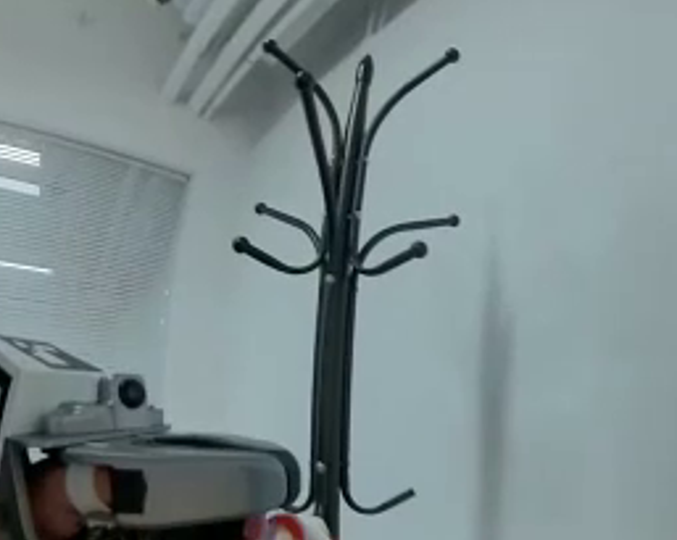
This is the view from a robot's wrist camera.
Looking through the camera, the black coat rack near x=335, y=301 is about 540 mm away.
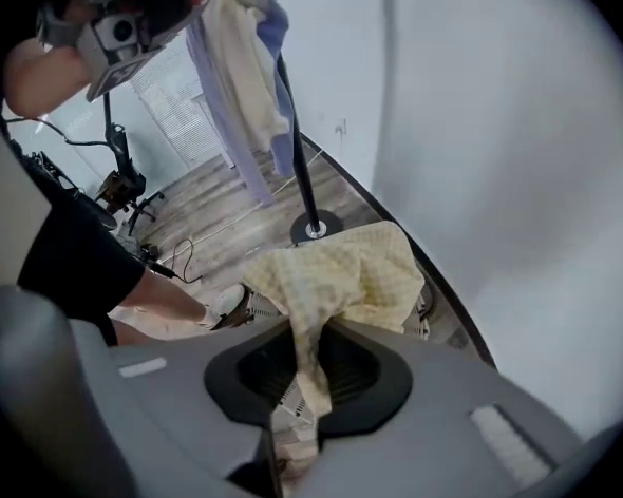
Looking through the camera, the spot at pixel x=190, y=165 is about 1584 mm away.
